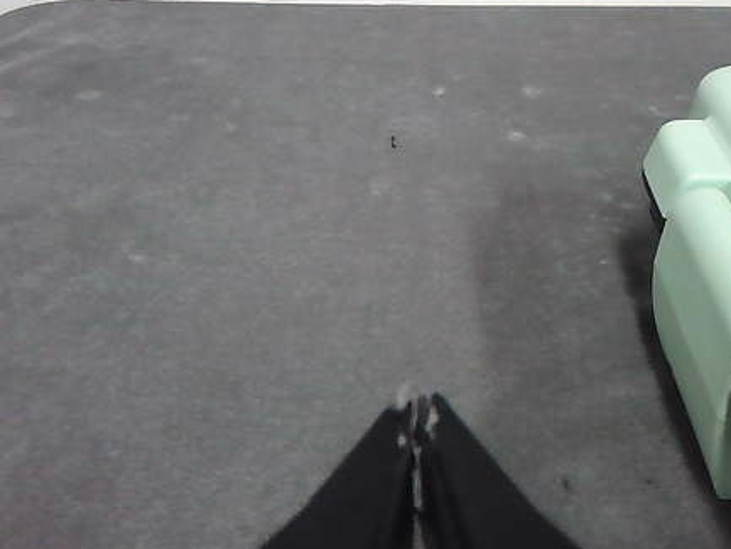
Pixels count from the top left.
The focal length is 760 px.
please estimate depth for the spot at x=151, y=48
60.7 centimetres
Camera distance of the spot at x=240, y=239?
38.2 centimetres
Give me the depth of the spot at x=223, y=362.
31.0 centimetres
